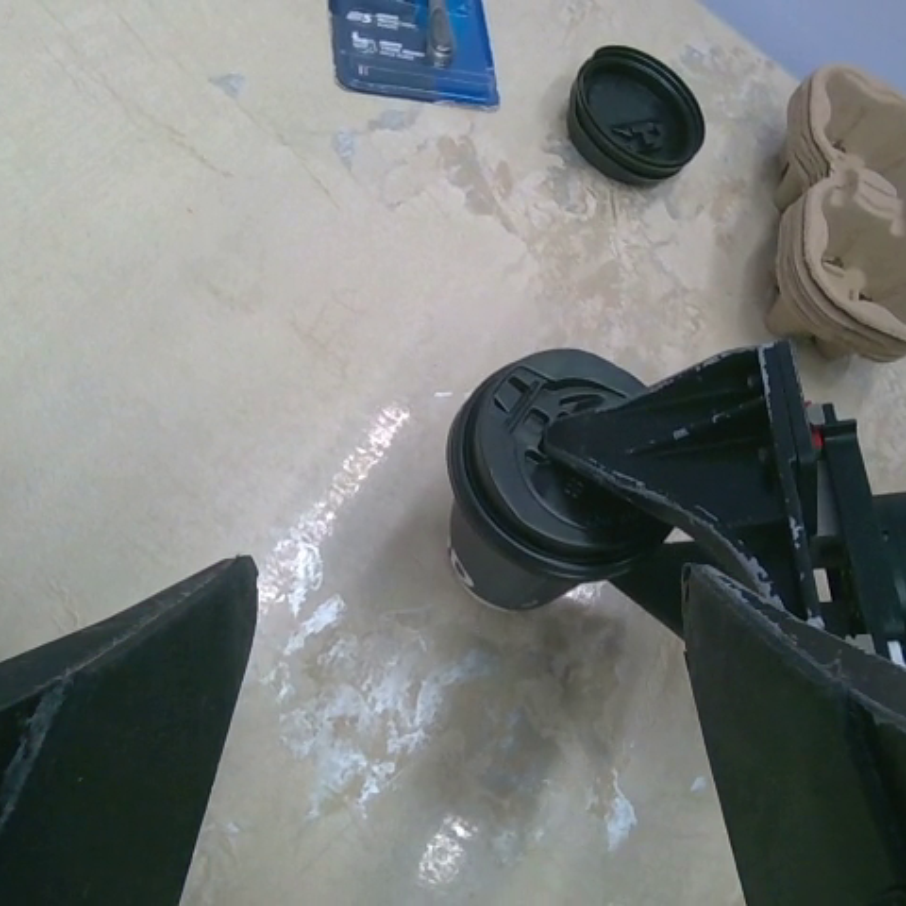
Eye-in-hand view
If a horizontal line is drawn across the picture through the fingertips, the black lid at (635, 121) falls above it.
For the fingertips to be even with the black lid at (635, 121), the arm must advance 40.6 centimetres.
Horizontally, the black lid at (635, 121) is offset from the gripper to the right.
